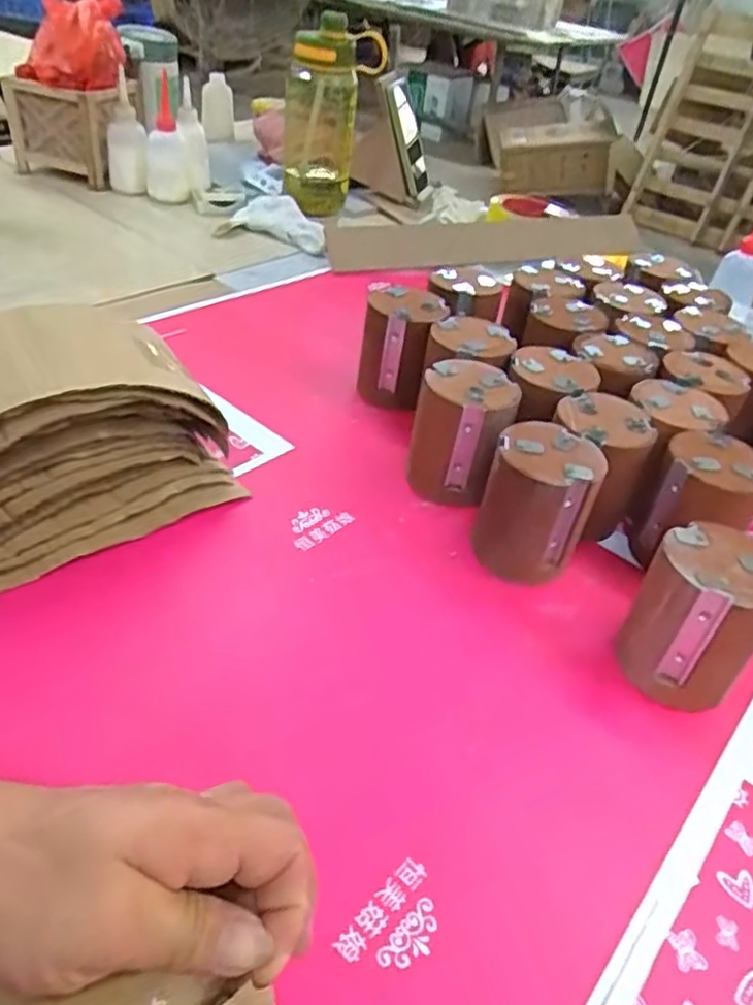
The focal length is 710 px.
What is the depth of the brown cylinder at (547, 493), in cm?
54.7
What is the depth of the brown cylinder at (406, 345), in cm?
70.9
